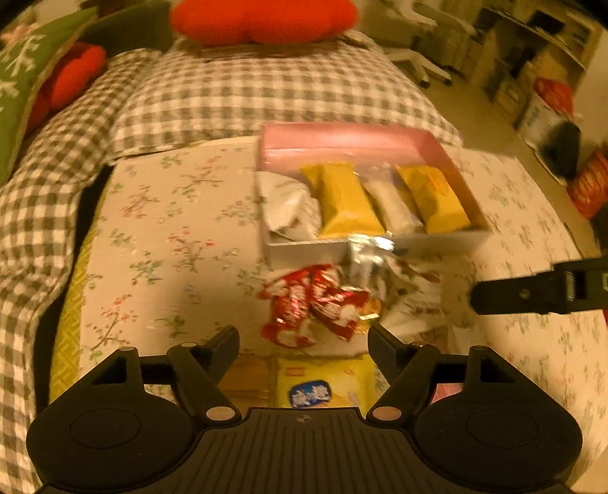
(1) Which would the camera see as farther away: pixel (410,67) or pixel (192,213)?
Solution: Pixel (410,67).
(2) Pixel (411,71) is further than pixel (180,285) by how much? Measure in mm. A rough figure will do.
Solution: Roughly 1157 millimetres.
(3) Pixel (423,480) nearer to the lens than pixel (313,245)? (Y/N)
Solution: Y.
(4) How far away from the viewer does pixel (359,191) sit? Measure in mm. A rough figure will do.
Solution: Roughly 288 millimetres.
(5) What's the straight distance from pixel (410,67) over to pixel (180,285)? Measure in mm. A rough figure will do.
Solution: Roughly 1902 millimetres.
